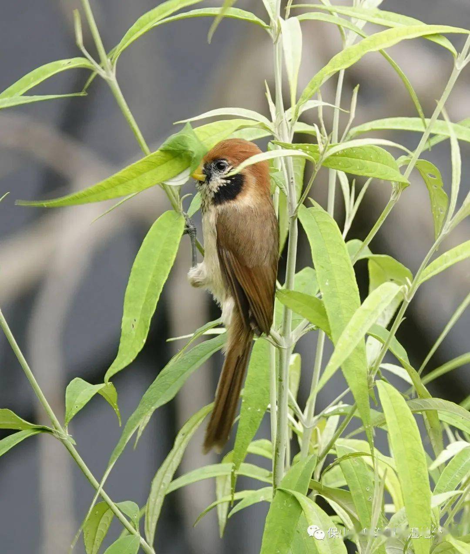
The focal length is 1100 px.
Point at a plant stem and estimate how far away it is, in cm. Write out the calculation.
Position in the image: (322, 335)
Edge pixels: (303, 457), (342, 69)
Span in pixels = √((342 - 303)² + (457 - 69)²) = 390 px
Physical span ≈ 23.2 cm
Depth = focal length · physical span / span in pixels = 1100 · 23.2 / 390 = 65.4 cm
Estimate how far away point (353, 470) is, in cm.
61.4
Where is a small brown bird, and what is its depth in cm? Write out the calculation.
Position in the image: (236, 265)
Edge pixels: (221, 448), (239, 140)
Span in pixels = √((239 - 221)² + (448 - 140)²) = 309 px
Physical span ≈ 20.2 cm
Depth = focal length · physical span / span in pixels = 1100 · 20.2 / 309 = 71.9 cm
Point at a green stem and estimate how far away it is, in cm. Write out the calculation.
Position in the image: (289, 273)
Edge pixels: (276, 486), (279, 4)
Span in pixels = √((279 - 276)² + (486 - 4)²) = 482 px
Physical span ≈ 25.2 cm
Depth = focal length · physical span / span in pixels = 1100 · 25.2 / 482 = 57.5 cm
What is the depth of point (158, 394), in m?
0.597
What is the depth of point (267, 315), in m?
0.651
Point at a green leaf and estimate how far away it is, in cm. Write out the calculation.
Position in the image: (338, 296)
Edge pixels: (317, 205), (372, 442)
Span in pixels = √((372 - 317)² + (442 - 205)²) = 243 px
Physical span ≈ 11.7 cm
Depth = focal length · physical span / span in pixels = 1100 · 11.7 / 243 = 53.0 cm
